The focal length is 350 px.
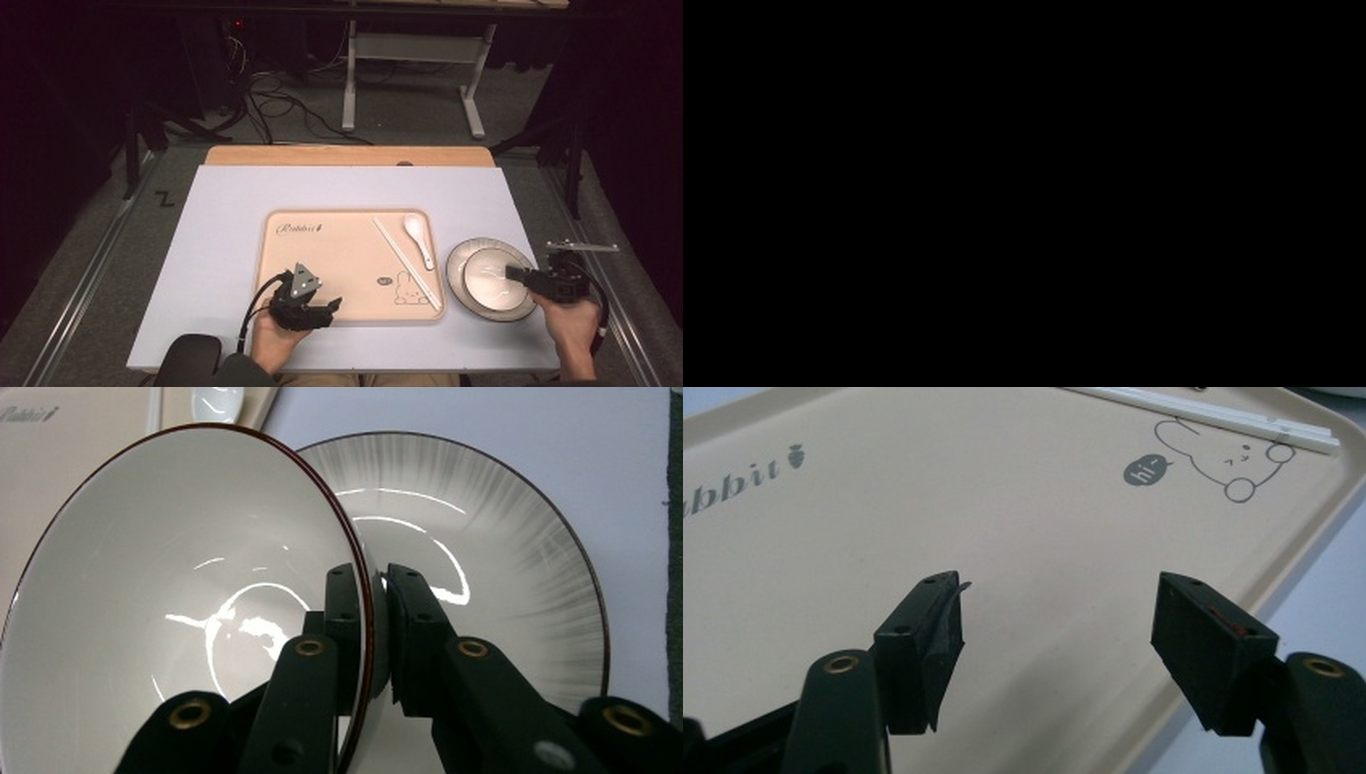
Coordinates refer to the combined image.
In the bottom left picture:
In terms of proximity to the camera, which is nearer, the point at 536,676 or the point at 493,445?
the point at 536,676

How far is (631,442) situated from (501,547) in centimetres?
9.1

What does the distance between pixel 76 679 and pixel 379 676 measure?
0.145m

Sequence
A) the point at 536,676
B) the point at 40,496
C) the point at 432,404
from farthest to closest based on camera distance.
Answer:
the point at 40,496
the point at 432,404
the point at 536,676

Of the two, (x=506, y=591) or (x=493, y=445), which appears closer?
(x=506, y=591)

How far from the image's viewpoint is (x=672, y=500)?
0.500 ft

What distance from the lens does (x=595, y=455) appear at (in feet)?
0.557

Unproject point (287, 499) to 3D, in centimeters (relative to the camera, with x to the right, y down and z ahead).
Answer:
(-2.0, -3.0, 13.0)

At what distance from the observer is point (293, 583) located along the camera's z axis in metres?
0.169

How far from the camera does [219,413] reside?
0.238 m

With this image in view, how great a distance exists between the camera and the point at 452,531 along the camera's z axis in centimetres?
16.2

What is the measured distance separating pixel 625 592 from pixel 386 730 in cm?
11.5

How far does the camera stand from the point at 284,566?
16.8 cm

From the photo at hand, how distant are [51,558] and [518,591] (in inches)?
7.46

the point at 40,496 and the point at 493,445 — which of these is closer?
the point at 493,445

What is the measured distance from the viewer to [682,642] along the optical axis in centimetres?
13.2

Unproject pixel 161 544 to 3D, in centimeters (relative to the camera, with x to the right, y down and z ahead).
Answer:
(-8.4, -1.7, 16.4)

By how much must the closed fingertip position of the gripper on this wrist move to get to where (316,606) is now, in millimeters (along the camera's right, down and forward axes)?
(-20, 6, 55)

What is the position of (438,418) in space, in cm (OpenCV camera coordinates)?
(5.7, -9.5, 20.4)

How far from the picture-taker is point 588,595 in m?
0.116

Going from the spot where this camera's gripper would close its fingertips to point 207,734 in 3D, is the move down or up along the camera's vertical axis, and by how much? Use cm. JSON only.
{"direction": "down", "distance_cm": 1.7}

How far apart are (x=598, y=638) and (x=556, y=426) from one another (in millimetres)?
126

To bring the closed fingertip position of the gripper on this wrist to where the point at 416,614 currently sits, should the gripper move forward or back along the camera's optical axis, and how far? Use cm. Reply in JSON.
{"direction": "back", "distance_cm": 3.3}

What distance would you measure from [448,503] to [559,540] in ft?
0.170

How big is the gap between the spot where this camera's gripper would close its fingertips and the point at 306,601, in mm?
62

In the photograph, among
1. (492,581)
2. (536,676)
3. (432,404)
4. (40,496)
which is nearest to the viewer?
(536,676)

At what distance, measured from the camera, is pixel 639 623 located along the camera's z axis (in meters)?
0.138
